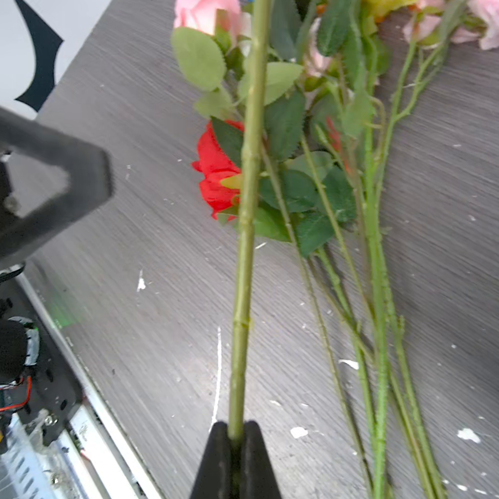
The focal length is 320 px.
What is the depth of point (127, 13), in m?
0.434
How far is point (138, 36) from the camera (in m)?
0.414
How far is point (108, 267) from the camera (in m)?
0.346
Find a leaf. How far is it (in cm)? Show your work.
Location: (196, 51)
Endpoints: (179, 65), (220, 48)
Apparent size = √((220 − 179)² + (65 − 48)²) = 44 px
Actual size ≈ 3.6 cm
Distance from the camera = focal length × actual size / apparent size = 320 × 3.6 / 44 = 26.2 cm
